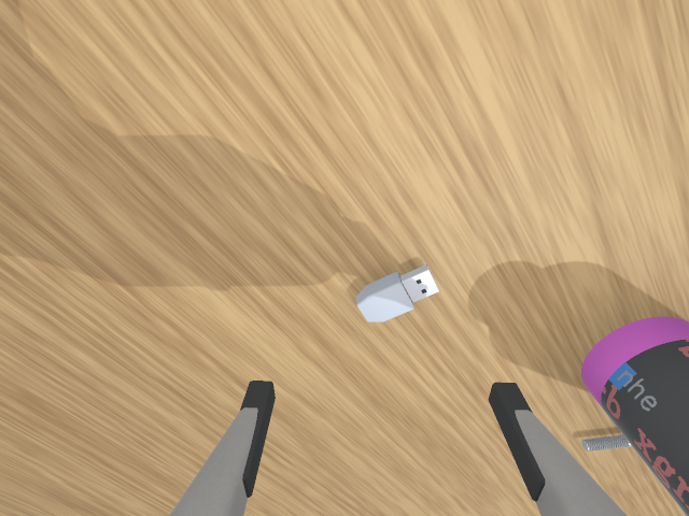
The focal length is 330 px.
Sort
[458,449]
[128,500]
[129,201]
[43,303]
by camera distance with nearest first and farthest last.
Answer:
[129,201], [43,303], [458,449], [128,500]

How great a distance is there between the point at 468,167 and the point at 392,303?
60 millimetres

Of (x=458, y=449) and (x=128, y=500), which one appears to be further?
(x=128, y=500)

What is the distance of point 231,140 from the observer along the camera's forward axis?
4.61 inches

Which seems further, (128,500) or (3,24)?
(128,500)

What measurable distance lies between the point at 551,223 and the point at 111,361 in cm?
21.1

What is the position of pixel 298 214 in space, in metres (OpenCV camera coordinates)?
(-0.018, -0.017, 0.130)

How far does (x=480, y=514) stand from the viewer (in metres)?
0.231

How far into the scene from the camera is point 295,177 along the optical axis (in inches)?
4.85

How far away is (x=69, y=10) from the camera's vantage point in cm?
10.0

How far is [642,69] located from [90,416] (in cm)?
29.0

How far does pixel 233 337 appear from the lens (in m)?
0.159

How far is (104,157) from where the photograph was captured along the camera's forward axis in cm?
12.0

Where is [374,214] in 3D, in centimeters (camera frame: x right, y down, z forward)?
(1.1, -1.7, 13.0)

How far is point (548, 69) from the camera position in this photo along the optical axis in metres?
0.106

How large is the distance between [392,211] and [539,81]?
6.3 cm

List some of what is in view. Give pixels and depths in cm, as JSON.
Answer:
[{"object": "USB stick", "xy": [395, 294], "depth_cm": 13.4}]

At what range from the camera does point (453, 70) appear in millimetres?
107
